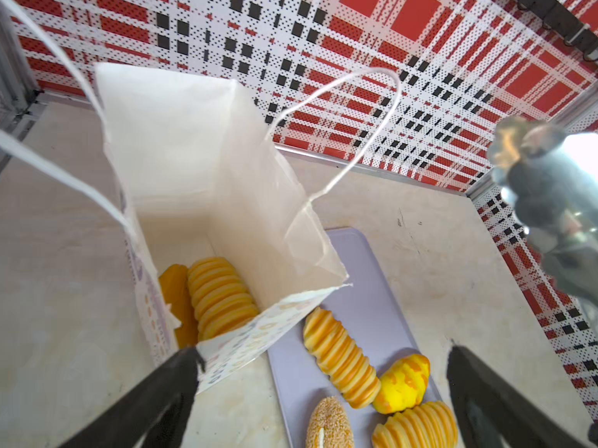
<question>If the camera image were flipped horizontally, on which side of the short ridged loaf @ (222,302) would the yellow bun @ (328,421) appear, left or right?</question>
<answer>left</answer>
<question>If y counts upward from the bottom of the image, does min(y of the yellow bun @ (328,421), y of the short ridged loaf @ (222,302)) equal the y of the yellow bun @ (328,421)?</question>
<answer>yes</answer>
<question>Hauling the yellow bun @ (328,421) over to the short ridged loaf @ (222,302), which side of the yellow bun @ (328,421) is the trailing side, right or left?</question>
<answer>right</answer>
